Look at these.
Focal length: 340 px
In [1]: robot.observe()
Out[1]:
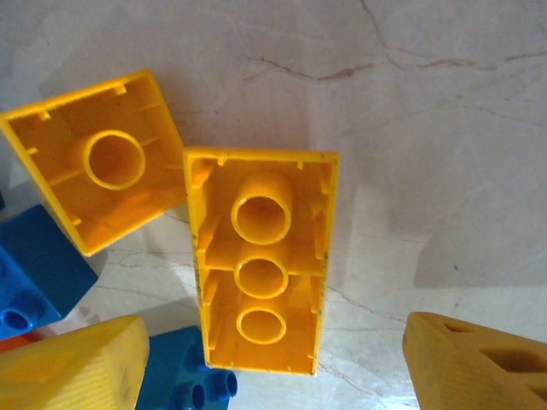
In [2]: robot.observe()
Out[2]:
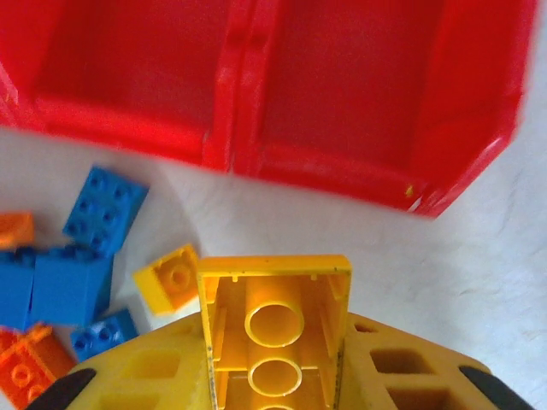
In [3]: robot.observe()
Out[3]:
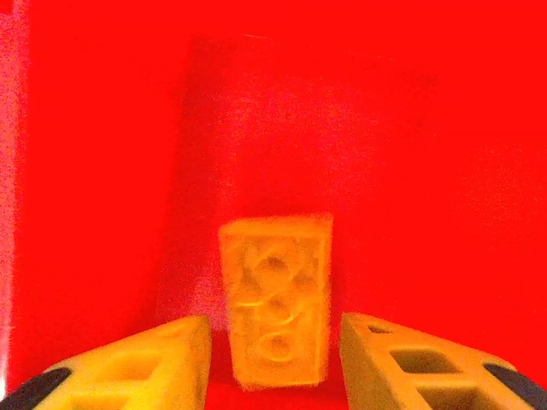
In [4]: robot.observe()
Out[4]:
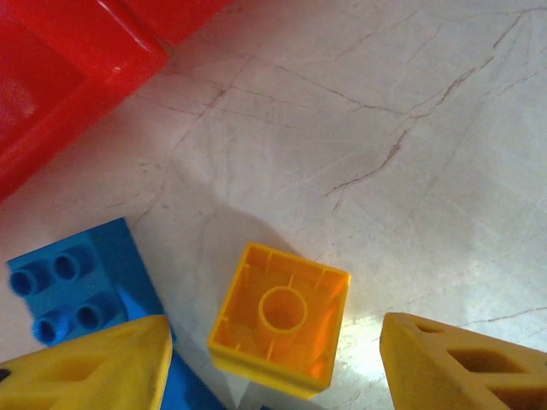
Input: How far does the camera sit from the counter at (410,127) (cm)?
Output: 9.5
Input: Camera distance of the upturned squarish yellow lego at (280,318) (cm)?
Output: 9.3
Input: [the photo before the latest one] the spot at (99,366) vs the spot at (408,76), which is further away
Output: spot at (408,76)
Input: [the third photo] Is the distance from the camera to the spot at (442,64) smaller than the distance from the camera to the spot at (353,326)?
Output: No
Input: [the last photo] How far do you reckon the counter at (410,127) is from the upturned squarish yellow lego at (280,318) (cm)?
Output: 6.5
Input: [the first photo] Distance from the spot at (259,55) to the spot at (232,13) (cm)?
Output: 1.1
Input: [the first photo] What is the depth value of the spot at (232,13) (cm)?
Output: 7.7
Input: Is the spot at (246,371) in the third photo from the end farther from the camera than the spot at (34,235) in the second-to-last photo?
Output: Yes
